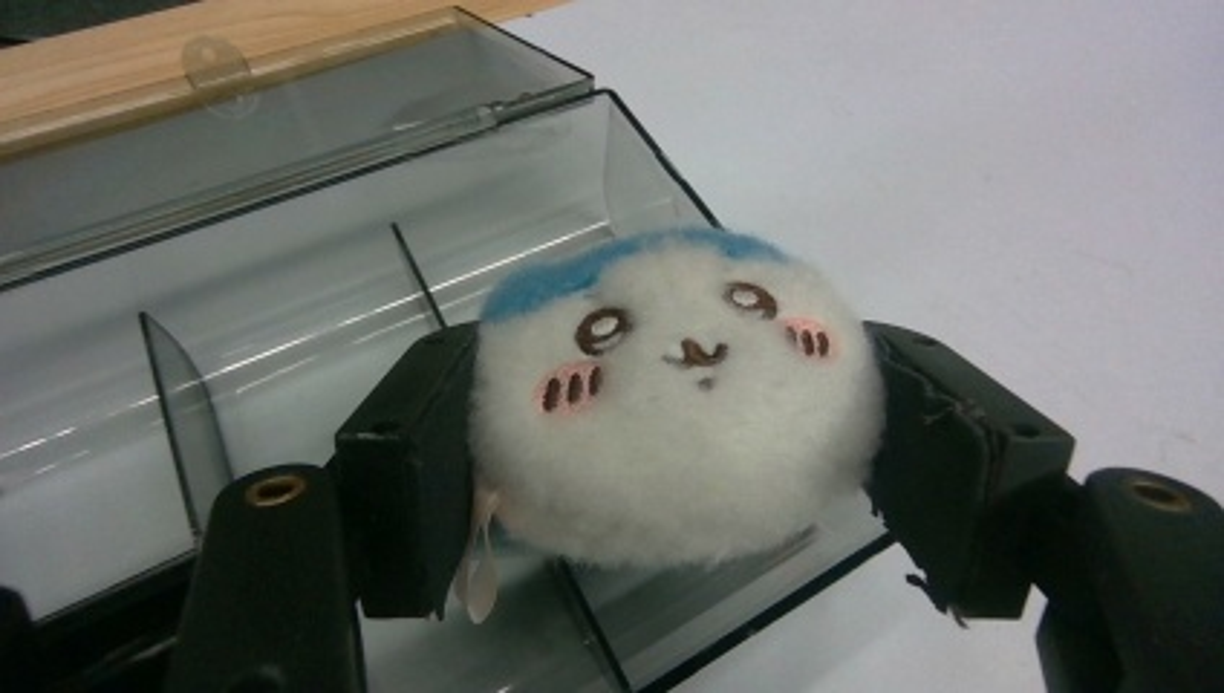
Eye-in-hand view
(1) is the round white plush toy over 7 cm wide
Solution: No.
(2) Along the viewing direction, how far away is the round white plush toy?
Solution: Its depth is about 7.1 cm.
